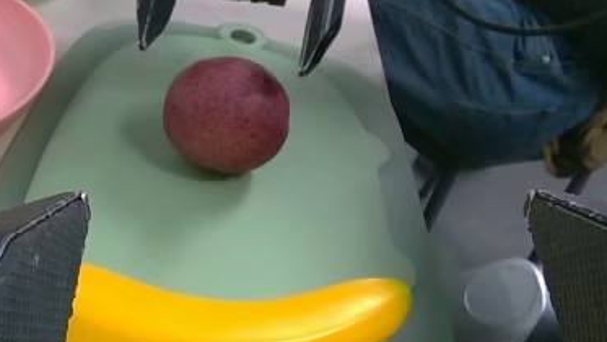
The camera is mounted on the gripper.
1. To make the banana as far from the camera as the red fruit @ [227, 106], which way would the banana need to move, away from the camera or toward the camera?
away from the camera
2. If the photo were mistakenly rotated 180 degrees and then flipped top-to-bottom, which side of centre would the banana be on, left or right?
right
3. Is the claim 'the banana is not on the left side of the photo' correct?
no
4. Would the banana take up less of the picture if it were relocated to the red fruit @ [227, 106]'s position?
yes
